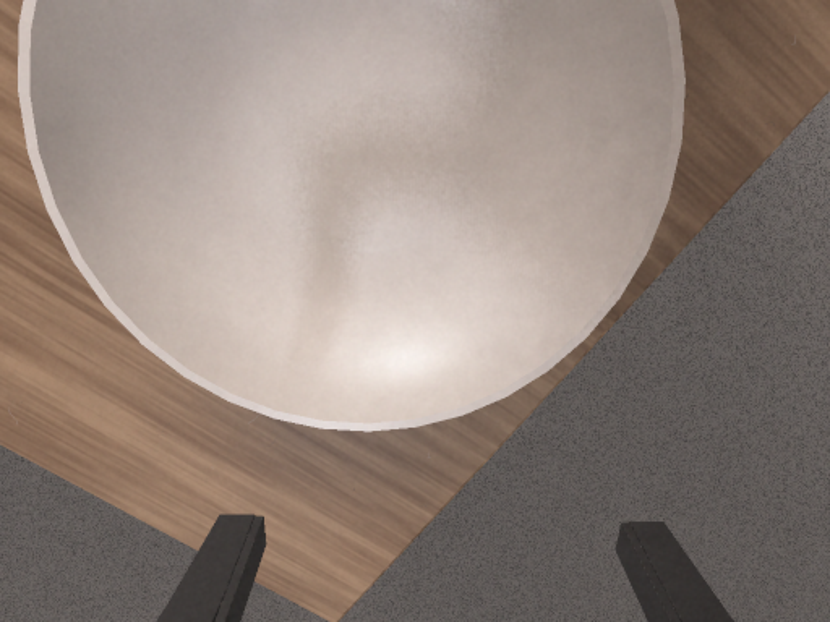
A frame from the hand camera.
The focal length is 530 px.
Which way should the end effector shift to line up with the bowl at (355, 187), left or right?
left
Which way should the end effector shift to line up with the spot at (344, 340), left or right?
left
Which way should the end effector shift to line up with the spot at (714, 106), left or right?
right
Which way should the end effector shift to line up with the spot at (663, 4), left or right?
right
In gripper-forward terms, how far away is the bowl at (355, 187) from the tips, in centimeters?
7.6
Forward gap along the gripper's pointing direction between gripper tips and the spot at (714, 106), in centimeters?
8.2
